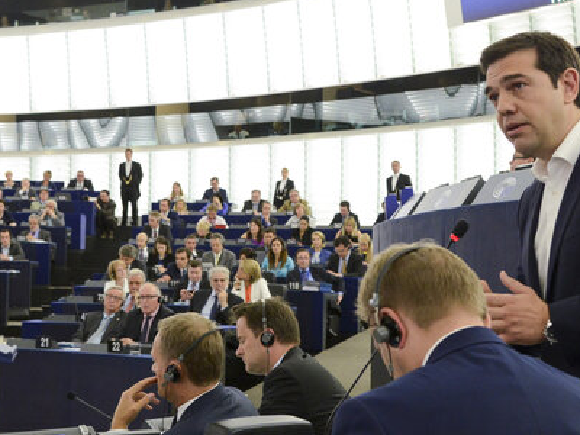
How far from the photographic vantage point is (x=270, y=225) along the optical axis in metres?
13.8

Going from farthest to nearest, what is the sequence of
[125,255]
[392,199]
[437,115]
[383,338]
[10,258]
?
[437,115]
[392,199]
[10,258]
[125,255]
[383,338]

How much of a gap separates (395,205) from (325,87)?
597cm

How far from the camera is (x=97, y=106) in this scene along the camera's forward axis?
849 inches

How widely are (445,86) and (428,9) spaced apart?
1.28 m

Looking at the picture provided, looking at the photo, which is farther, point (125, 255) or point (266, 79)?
point (266, 79)

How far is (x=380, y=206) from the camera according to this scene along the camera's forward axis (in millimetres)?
17929

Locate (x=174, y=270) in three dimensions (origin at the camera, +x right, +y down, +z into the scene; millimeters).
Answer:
(-1264, 580, 11224)

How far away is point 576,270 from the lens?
206cm

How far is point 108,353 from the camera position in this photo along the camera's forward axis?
23.5 feet

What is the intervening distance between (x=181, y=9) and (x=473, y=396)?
65.1ft

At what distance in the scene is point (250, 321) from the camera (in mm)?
4227

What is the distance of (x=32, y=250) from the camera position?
41.1 ft

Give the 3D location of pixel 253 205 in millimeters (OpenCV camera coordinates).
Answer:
(-580, -191, 16041)

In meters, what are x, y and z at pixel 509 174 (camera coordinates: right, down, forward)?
(1.15, -0.22, 5.54)

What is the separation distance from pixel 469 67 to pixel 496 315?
1532cm

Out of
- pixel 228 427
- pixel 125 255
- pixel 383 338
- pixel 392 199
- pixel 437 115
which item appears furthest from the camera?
pixel 437 115

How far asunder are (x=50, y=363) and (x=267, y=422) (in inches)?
196

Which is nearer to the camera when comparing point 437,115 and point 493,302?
point 493,302

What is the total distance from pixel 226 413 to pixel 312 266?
7993 millimetres

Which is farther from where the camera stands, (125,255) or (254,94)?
(254,94)

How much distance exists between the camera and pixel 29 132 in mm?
22001

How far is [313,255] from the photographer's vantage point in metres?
11.8
